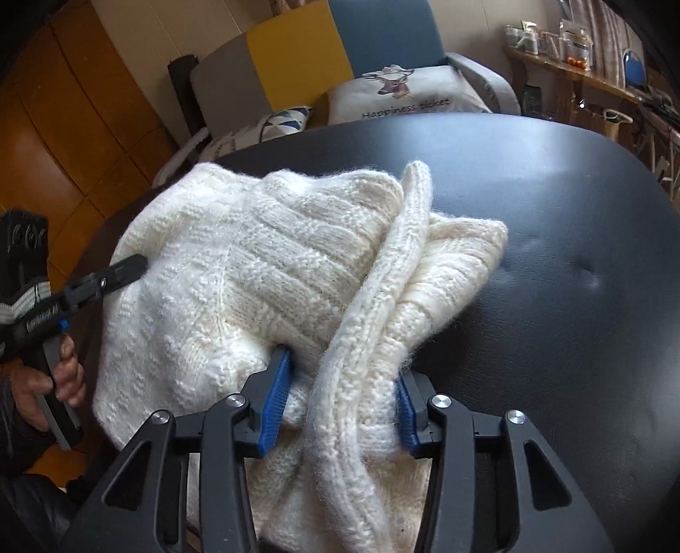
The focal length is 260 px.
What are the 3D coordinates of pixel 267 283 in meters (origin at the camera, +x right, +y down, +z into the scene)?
(-0.033, -0.001, 0.126)

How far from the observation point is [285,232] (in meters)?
0.139

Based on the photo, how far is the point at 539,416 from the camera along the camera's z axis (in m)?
0.102

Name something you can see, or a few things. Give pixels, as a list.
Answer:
- small dimple [588, 277]

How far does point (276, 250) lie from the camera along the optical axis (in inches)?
5.28

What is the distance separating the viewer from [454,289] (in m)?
0.104

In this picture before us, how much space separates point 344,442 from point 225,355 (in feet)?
0.229

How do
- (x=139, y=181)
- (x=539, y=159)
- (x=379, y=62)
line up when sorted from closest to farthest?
(x=539, y=159) → (x=379, y=62) → (x=139, y=181)

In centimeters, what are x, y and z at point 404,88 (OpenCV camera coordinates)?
(22.3, -62.9, 64.7)

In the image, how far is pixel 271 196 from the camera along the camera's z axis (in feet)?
0.537

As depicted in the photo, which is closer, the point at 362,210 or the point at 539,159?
the point at 362,210

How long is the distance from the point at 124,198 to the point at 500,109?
1.741 m

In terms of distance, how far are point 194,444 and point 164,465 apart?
15mm

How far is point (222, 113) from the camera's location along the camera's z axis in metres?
0.980

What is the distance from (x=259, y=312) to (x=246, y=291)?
14 millimetres

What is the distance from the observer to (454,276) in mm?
106

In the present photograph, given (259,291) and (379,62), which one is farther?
(379,62)

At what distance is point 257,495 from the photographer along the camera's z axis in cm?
8.8
